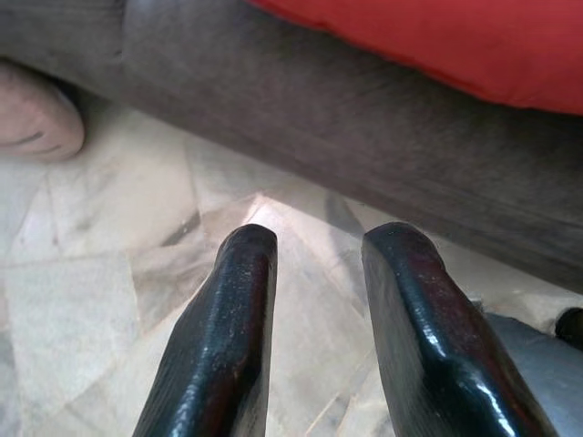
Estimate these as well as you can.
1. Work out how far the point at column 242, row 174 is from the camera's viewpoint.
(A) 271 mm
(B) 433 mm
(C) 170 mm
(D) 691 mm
(D) 691 mm
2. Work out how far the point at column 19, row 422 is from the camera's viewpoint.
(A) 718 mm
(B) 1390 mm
(A) 718 mm
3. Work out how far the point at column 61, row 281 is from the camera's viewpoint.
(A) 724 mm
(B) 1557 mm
(A) 724 mm
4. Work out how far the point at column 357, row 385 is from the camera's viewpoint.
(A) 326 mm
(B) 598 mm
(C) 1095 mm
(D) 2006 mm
(B) 598 mm
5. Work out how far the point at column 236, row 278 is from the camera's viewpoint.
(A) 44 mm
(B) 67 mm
(B) 67 mm
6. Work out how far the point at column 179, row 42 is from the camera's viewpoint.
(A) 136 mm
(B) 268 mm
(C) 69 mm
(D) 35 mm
(B) 268 mm
